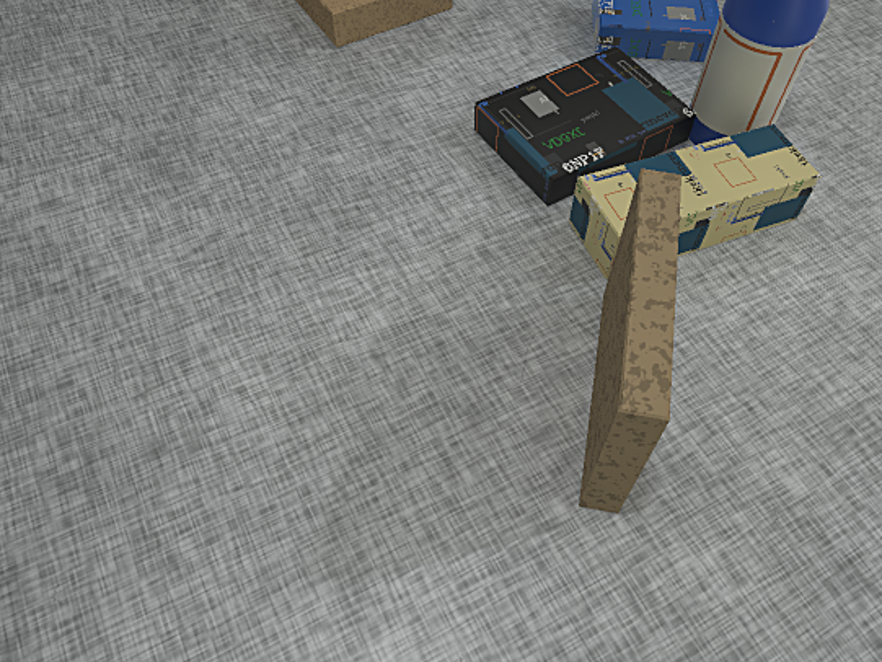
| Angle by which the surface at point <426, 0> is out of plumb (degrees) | 0 |
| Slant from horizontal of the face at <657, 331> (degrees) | 0 |
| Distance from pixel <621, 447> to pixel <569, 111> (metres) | 0.216 |
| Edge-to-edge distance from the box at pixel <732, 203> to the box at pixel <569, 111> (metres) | 0.014 |
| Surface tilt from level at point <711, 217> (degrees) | 89 |
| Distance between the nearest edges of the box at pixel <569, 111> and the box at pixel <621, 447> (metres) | 0.061 |
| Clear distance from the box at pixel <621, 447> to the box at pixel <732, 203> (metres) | 0.010 |
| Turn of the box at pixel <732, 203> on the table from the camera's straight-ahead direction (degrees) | 70 |
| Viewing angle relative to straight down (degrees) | 35 |
